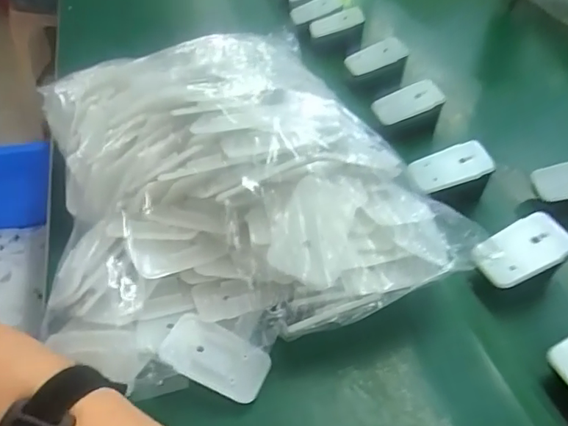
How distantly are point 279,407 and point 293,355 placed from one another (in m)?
0.037

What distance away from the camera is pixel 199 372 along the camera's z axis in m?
0.339

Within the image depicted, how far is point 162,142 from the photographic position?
387mm

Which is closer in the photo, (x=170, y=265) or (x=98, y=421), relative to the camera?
(x=98, y=421)

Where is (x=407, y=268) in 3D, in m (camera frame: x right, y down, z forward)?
(0.082, 0.037, 0.347)

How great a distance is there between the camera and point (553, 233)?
0.386 meters

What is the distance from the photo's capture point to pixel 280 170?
35.2 centimetres

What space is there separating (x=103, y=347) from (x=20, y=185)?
478 mm

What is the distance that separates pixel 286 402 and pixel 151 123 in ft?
0.756

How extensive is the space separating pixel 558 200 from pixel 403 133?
15.7cm

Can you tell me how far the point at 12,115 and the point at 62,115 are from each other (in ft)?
4.477

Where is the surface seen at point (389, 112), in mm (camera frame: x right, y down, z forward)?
(106, -102, 526)

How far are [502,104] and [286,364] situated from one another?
59.8 cm

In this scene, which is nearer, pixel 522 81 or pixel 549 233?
pixel 549 233

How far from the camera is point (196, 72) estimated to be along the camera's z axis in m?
0.422

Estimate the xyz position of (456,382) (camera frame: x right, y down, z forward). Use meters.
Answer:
(0.112, 0.109, 0.337)

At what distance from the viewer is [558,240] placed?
1.258 ft

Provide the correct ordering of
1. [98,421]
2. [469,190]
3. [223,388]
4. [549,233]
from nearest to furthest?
[98,421]
[223,388]
[549,233]
[469,190]

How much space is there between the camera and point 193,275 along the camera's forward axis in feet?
1.244

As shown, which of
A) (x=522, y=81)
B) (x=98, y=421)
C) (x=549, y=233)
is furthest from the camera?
(x=522, y=81)

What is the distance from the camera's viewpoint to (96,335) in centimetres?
34.7

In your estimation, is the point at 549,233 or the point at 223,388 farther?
the point at 549,233

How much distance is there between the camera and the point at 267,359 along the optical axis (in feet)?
1.143
